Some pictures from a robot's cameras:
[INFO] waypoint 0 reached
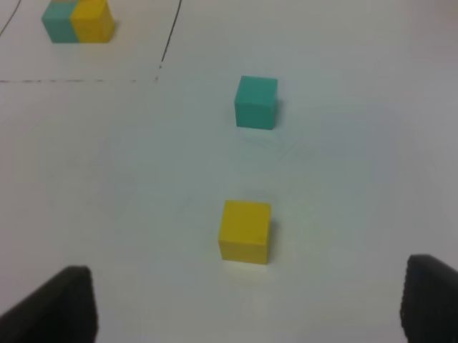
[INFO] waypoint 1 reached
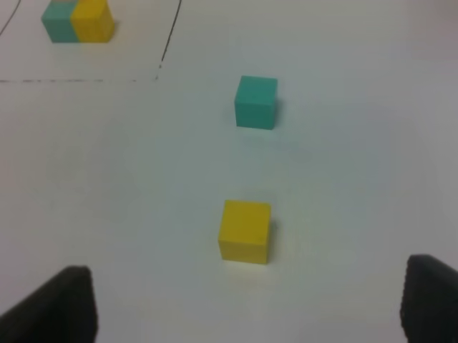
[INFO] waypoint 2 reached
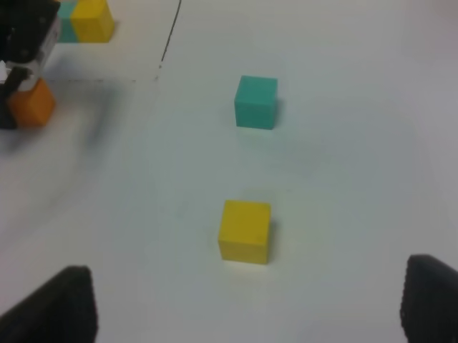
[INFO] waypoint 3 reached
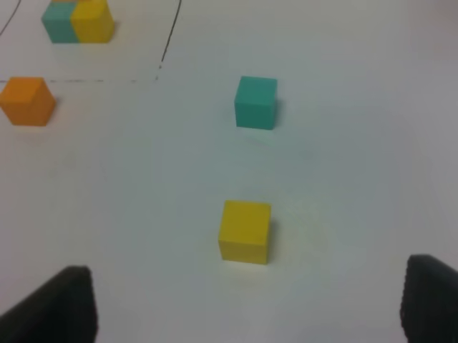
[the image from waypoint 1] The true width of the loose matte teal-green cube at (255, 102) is 4 centimetres.
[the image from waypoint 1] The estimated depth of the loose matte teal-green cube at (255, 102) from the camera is 41 centimetres.
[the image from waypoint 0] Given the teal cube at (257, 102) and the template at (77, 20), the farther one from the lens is the template.
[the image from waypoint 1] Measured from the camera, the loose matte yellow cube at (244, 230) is 32 centimetres away.
